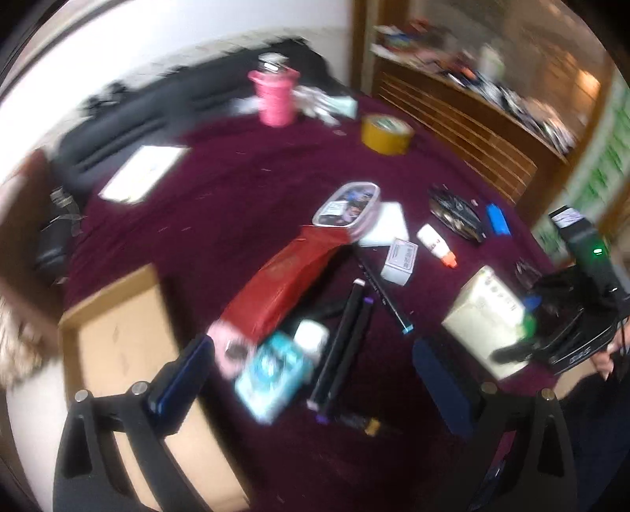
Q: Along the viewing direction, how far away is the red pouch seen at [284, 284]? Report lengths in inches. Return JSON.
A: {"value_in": 9.8}
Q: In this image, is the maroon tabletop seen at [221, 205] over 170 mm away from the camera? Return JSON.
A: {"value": true}
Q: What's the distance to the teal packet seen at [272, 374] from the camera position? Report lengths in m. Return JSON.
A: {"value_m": 0.205}
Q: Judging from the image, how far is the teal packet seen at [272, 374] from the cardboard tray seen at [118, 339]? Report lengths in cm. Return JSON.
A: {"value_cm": 23.3}
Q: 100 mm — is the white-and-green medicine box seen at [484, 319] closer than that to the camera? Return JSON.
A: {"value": false}
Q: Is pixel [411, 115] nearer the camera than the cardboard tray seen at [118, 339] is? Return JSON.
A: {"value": false}
